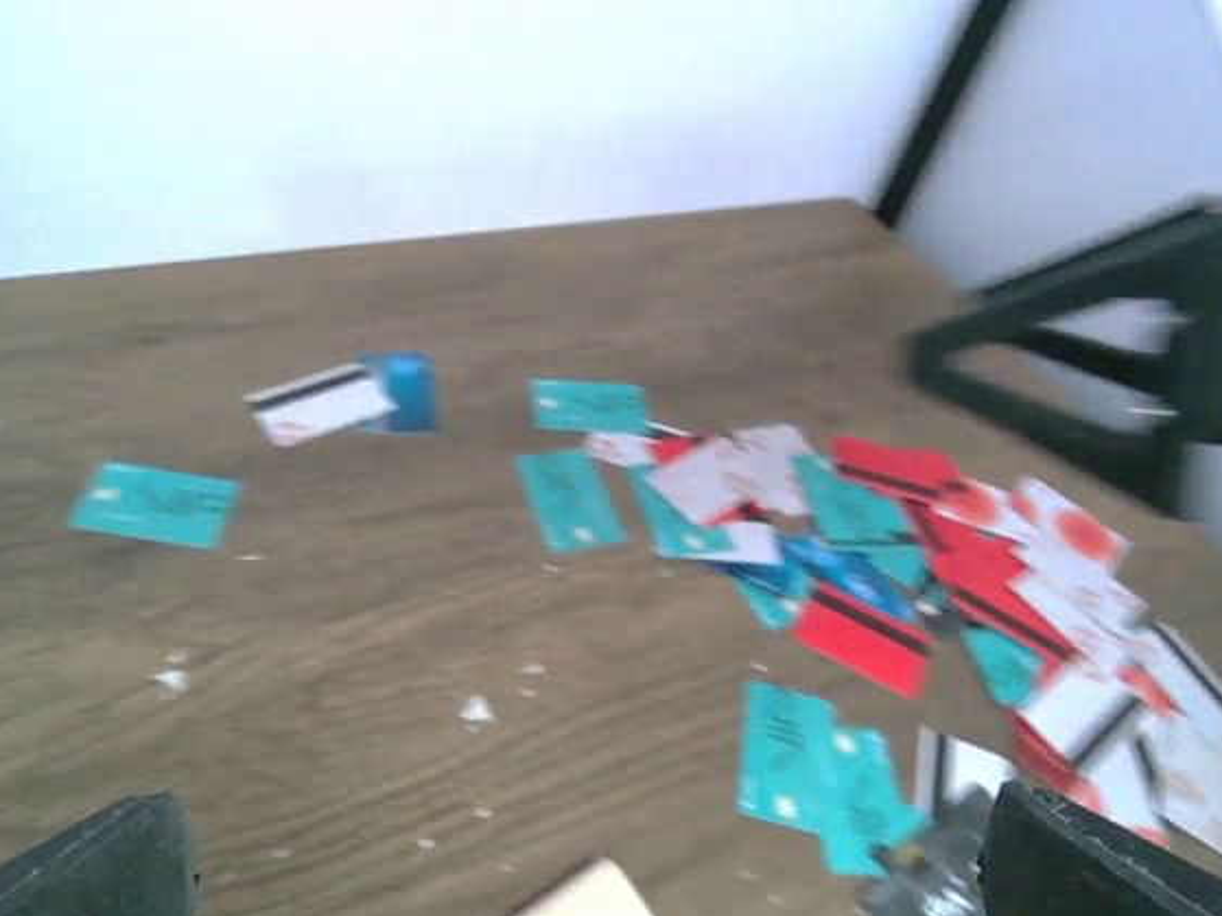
If I want to set a napkin beside the dark strip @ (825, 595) on the side away from the teal card @ (130, 501), which side of the dark strip is that in the image, right or left? Answer in JSON.
Answer: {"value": "right"}
To lose sight of the dark strip as quickly as possible by panning, which way should the camera go, left or right? Answer in JSON.
Answer: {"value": "left"}
